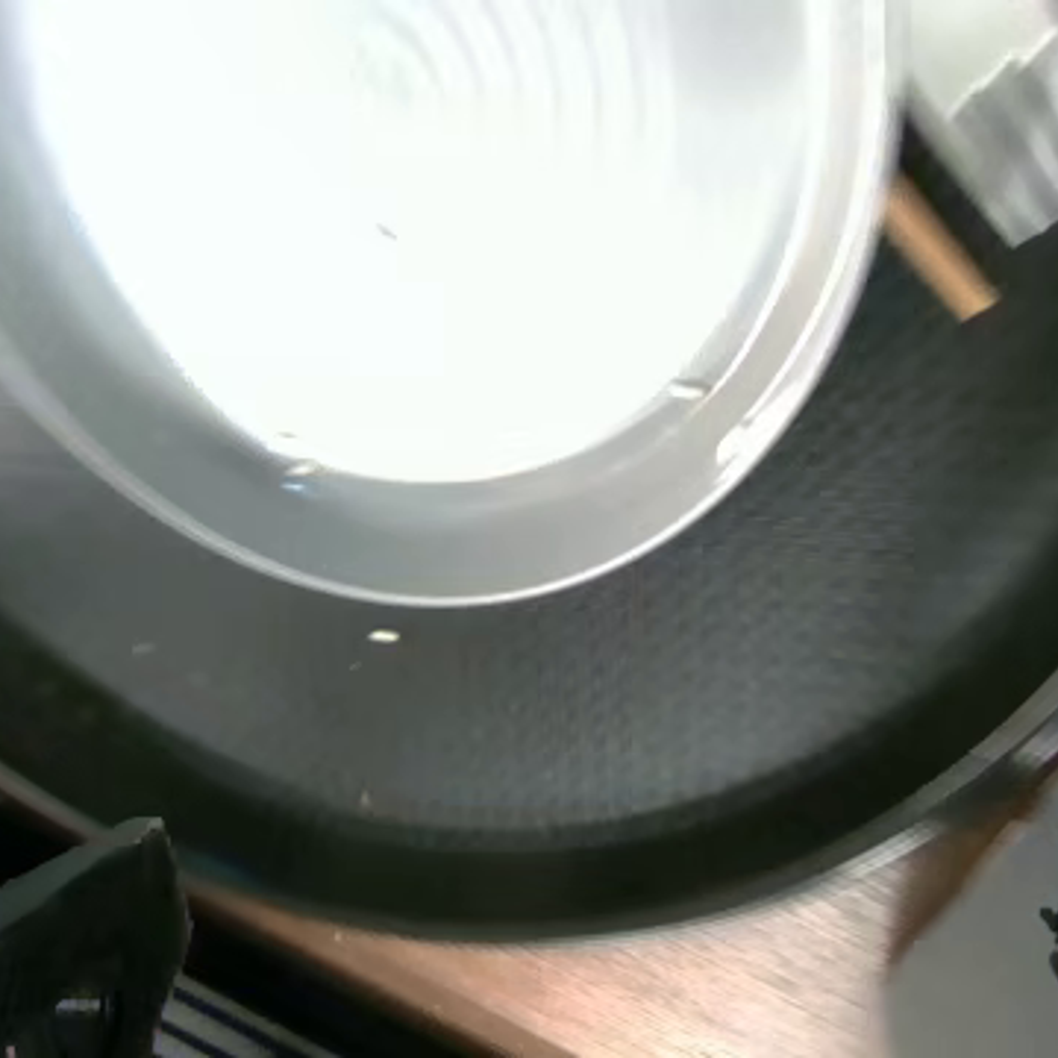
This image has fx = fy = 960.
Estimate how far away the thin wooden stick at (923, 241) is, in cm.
17.0
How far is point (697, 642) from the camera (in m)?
0.210
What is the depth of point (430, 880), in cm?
23.9
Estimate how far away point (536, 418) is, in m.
0.197
